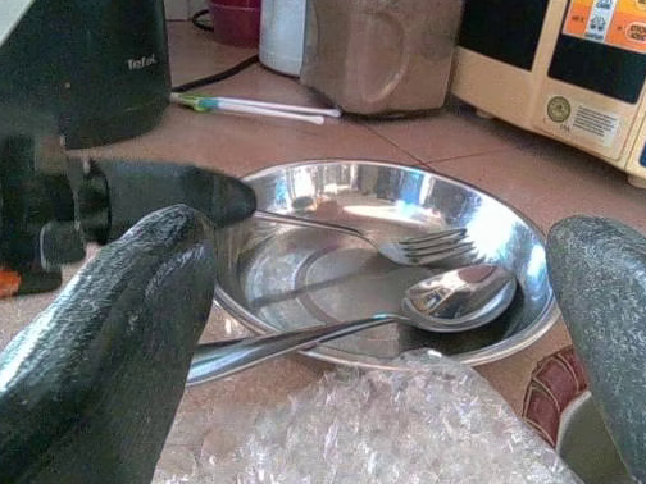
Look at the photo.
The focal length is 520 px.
> In this picture, how far from the camera is the point at (196, 146)?
Roughly 37.7 cm from the viewpoint.
> Can you see the spoon? (yes/no)
yes
